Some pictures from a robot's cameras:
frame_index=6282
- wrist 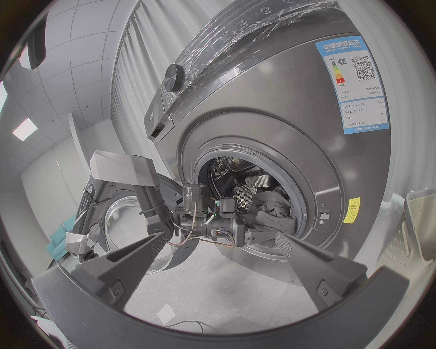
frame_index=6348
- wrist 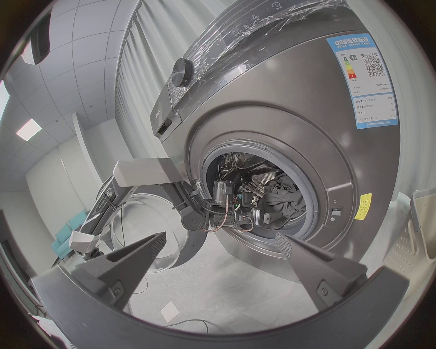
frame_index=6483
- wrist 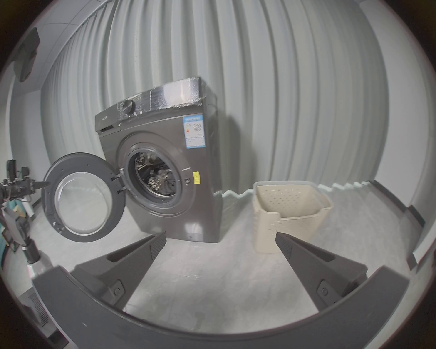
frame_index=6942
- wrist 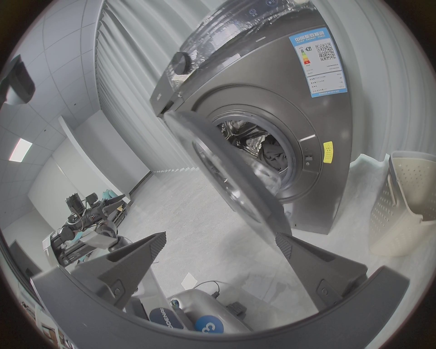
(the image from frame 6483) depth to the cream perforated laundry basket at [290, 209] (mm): 690
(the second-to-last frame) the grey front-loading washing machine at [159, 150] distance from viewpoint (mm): 440
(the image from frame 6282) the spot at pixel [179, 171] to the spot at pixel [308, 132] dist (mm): 372
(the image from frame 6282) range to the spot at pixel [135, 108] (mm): 1378
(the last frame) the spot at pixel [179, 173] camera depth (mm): 2126
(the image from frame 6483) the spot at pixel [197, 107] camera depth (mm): 344
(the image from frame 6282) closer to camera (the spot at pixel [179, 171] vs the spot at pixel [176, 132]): spot at pixel [176, 132]
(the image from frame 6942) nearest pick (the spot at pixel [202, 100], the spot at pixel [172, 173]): spot at pixel [202, 100]
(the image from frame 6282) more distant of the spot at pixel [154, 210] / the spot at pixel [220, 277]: spot at pixel [220, 277]
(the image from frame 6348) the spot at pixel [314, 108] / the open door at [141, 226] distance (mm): 537
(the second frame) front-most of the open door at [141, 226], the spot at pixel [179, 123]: spot at pixel [179, 123]
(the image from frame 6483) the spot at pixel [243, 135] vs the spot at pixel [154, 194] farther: spot at pixel [243, 135]
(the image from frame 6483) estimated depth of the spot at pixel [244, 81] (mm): 704
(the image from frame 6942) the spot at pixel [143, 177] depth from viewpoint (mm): 3496
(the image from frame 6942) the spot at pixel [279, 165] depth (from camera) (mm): 439
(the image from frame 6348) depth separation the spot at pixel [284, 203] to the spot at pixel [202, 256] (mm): 356
